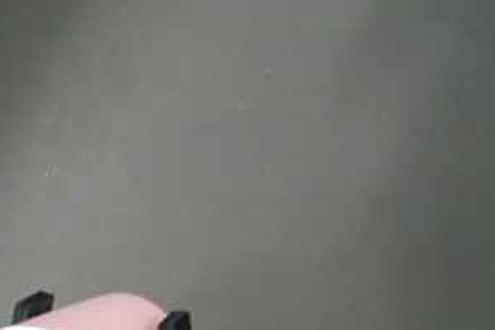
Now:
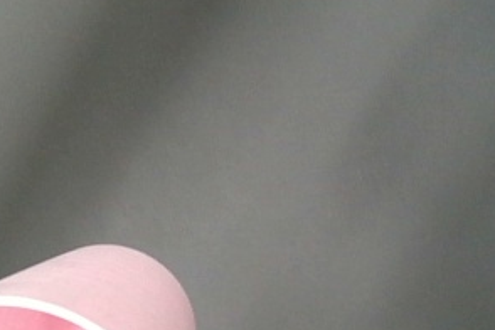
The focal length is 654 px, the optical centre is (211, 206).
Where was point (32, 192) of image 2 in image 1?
out of view
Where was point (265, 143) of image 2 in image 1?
[176, 40]
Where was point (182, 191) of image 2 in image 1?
[101, 88]
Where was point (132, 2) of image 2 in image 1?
out of view
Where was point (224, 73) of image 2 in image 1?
out of view
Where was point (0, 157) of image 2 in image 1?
out of view
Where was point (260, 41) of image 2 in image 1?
out of view
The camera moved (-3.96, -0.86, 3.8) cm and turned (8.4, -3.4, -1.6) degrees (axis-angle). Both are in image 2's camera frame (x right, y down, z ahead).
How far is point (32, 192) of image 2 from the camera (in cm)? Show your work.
Same point in image 1: out of view, so can't triangulate
Depth ≈ 62.3 cm
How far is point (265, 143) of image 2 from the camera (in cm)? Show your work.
Same point in image 1: (176, 40)
Lens distortion: small
With the camera's turn undone = (176, 40) rotated by (-8.4, 3.4, 1.6) degrees = (219, 139)
Disparity in x = 219 - 265 = -46 px
Pixels from centre = 219 - 211 = 8 px
Depth = (focal length × move right - pixels from centre × move ahead) / disparity = (654 × (-3.96) - 8 × 3.8) / (-46) = (-2589.84 - 30.4) / (-46) = -2620.24 / (-46) = 57.0 cm
